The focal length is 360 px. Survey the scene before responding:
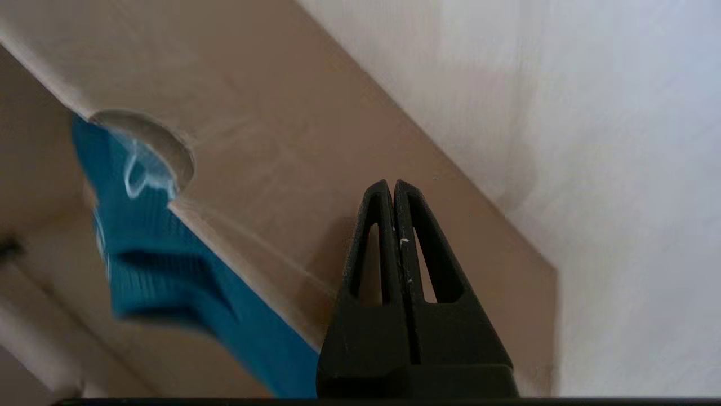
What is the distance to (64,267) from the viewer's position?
12.55 inches

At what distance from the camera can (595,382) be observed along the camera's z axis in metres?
0.226

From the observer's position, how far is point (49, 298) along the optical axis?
0.307 m

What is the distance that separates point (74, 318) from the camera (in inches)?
12.17

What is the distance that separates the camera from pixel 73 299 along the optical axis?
0.313 meters

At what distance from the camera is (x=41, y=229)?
323mm

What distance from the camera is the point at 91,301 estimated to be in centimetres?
31.7
